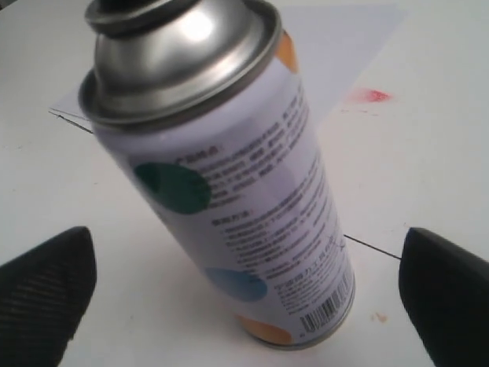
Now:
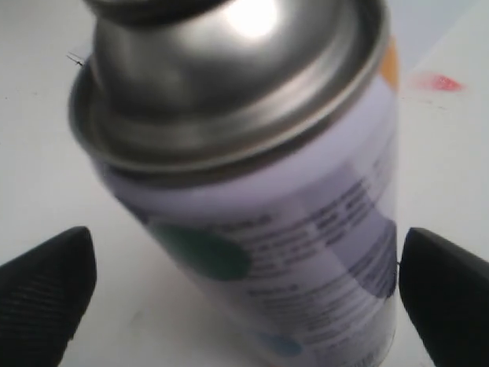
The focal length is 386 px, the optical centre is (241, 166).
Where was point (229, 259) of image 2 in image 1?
[195, 190]
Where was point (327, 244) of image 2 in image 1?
[261, 174]
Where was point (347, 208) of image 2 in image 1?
[270, 146]
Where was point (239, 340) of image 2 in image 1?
[223, 322]
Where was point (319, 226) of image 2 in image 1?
[251, 158]
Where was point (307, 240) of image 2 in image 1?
[245, 169]
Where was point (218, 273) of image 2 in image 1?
[190, 206]
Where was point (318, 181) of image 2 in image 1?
[244, 122]
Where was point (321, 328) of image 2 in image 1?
[275, 259]
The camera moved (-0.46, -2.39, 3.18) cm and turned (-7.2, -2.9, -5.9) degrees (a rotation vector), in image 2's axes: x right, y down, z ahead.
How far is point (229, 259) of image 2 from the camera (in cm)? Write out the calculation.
In image 1: (195, 190)
Lens distortion: small
Corrected for the turn = (195, 190) rotated by (7.2, 2.9, 5.9) degrees = (215, 138)
Shift in y = 138 − 259 = -121 px
Pixels from centre = 138 − 166 = -28 px
Depth = (focal length × move down − pixels from centre × move ahead) ÷ shift = (386 × (-2.39) − (-28) × 3.18) ÷ (-121) = (-922.54 − (-89.04)) ÷ (-121) = -833.5 ÷ (-121) = 6.9 cm
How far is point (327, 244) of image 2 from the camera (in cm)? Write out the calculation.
In image 1: (261, 174)
Lens distortion: small
Corrected for the turn = (261, 174) rotated by (7.2, 2.9, 5.9) degrees = (282, 128)
Shift in y = 128 − 244 = -116 px
Pixels from centre = 128 − 166 = -38 px
Depth = (focal length × move down − pixels from centre × move ahead) ÷ shift = (386 × (-2.39) − (-38) × 3.18) ÷ (-116) = (-922.54 − (-120.84)) ÷ (-116) = -801.7 ÷ (-116) = 6.9 cm
